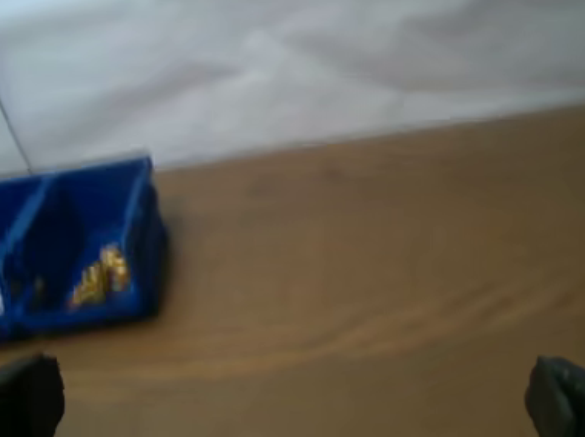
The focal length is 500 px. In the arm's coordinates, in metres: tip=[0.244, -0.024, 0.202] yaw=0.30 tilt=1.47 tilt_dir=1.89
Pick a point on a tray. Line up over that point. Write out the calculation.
Tray: at (151, 252)
Going straight down, the gripper lands: below the picture
Gap right in the picture ≈ -0.160 m
Gap up in the picture ≈ 0.272 m
Picture right, in the arm's axes = (cos(yaw), sin(yaw)) = (cos(0.30), sin(0.30)) = (0.955, 0.296)
Picture up, in the arm's axes = (-sin(yaw), cos(yaw)) = (-0.296, 0.955)
Move = gap right * picture right + gap up * picture up = -0.160 * (0.955, 0.296) + 0.272 * (-0.296, 0.955) = (-0.233, 0.212) m
New position = tip + move = (0.244, -0.024) + (-0.233, 0.212) = (0.011, 0.188) m
Length of the move = sqrt((-0.233)^2 + 0.212^2) = 0.315 m
Lined up to begin with (within 0.02 m)? 0.315 >= 0.02, so no
